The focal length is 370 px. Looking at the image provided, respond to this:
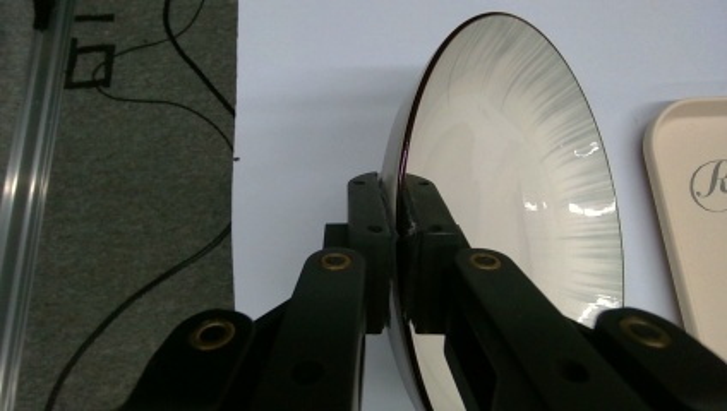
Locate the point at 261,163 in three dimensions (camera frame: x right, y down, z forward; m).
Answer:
(-0.058, -0.024, 0.212)

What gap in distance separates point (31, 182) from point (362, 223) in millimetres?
1040

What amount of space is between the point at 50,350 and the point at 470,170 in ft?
3.167

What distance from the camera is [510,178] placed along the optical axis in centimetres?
19.0

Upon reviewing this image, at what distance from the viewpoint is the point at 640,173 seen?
8.79 inches

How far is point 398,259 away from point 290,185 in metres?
0.129

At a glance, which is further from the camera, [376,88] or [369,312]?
[376,88]

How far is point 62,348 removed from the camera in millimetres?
765

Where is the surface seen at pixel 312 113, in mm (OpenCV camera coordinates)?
(-30, -54, 219)

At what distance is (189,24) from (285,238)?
95.9 centimetres

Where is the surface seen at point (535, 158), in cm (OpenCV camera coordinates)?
(9.0, -2.5, 19.3)

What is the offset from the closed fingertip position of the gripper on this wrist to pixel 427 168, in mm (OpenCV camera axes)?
(19, -18, 53)

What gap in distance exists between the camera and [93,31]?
91.7 cm

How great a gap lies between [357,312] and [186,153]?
0.914m

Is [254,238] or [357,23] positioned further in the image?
[357,23]

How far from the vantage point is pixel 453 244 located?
0.081m

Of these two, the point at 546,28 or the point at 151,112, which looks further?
the point at 151,112

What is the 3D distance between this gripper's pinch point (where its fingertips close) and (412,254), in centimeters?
3.0

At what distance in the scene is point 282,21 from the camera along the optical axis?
0.230 m

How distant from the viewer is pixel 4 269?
0.764m

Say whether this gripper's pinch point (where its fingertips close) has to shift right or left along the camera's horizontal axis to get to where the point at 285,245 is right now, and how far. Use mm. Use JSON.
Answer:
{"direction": "left", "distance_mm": 52}

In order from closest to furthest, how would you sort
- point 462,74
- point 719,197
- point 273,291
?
point 462,74 → point 273,291 → point 719,197

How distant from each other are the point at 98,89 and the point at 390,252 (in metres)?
1.067

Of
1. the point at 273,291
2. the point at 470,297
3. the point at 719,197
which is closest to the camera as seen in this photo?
the point at 470,297

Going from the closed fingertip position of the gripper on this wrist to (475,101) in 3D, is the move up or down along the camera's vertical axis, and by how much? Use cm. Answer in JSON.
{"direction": "up", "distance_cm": 5.0}

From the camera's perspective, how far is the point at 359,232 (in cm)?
8.5

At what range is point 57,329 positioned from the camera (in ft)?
2.534
